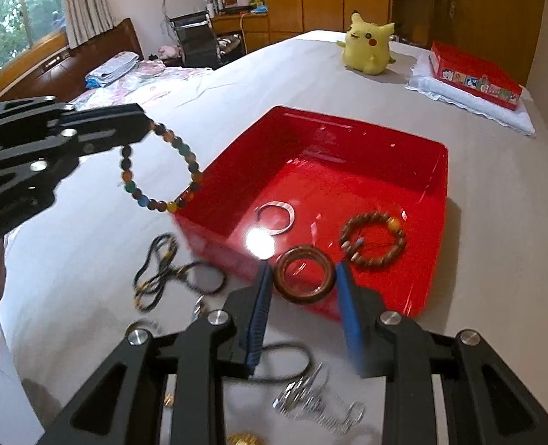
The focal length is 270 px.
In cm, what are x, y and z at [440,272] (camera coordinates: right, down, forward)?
(17.6, 5.7, 24.3)

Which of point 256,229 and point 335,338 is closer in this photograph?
point 335,338

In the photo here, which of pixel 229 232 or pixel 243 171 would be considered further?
pixel 243 171

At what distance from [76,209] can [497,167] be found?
0.736 meters

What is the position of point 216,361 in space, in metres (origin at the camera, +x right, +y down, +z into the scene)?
(-0.017, 0.039, 0.068)

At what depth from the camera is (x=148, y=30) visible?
206.2 cm

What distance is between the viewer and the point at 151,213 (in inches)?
13.76

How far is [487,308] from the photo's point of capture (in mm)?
205

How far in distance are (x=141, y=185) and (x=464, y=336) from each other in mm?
438

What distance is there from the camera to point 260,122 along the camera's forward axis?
346mm

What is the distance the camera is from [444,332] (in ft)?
0.667

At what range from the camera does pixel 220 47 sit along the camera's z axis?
201.7 cm

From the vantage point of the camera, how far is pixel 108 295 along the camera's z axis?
0.894 feet

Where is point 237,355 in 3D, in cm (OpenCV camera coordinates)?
(-1.1, 3.8, 6.9)

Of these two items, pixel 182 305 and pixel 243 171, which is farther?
pixel 243 171

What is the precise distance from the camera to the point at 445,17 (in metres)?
1.465

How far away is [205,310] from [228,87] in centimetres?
53.1

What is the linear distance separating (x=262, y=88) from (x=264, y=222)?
390mm

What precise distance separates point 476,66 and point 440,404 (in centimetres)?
75.9

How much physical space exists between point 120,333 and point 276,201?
25.0 cm

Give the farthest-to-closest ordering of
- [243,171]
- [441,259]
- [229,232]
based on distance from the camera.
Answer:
[243,171], [229,232], [441,259]

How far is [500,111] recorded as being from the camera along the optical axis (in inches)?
16.19

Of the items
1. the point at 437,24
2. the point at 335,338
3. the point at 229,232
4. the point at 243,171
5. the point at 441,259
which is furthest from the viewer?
the point at 437,24
